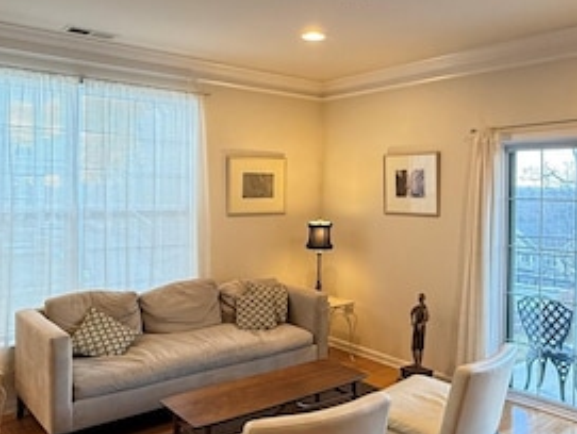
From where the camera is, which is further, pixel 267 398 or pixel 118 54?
pixel 118 54

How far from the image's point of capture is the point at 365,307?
16.8 feet

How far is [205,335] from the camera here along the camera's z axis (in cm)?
423

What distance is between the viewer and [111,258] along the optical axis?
438 cm

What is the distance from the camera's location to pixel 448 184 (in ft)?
14.2

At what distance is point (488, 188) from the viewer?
3.92 metres

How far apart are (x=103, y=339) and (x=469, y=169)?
9.20ft

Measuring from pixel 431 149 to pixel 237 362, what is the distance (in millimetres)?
2215

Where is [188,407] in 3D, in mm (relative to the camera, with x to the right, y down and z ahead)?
(-503, 1008, 3104)

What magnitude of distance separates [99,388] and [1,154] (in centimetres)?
169

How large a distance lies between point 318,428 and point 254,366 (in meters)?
2.14

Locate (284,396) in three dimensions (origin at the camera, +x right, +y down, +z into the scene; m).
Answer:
(0.00, 1.00, 3.18)

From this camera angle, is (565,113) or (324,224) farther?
(324,224)

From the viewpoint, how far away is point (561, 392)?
148 inches

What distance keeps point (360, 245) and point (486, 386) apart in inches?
105

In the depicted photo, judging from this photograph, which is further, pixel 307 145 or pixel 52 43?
pixel 307 145

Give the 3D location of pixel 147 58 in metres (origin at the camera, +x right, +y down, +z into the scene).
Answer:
(-1.04, -1.23, 4.41)

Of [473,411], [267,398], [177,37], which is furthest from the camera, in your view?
[177,37]

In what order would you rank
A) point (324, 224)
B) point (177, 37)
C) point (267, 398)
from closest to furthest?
point (267, 398)
point (177, 37)
point (324, 224)

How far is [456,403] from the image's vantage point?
8.22 ft

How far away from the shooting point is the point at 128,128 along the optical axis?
14.5ft

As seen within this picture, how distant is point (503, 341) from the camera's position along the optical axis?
4.00 m

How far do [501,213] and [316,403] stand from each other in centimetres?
187
